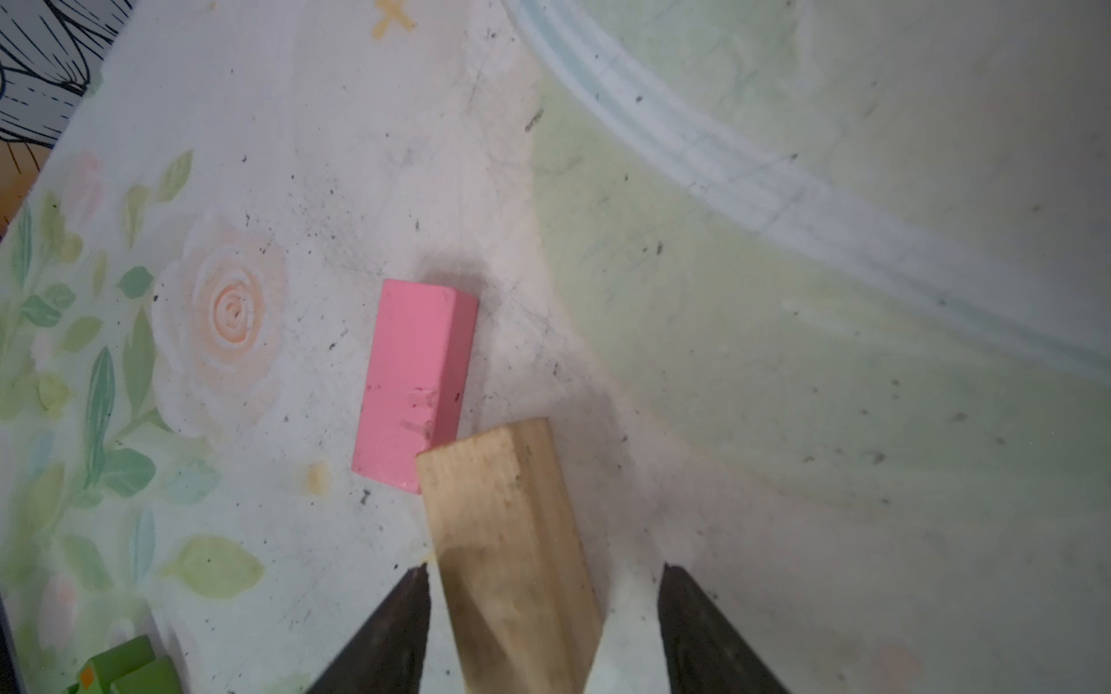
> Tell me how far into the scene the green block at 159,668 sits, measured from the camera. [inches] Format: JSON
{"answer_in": 6.6}
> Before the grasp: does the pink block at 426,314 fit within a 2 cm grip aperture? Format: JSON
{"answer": false}
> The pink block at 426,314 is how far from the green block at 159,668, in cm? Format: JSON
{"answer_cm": 19.5}
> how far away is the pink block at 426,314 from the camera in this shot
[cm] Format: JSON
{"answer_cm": 12.0}
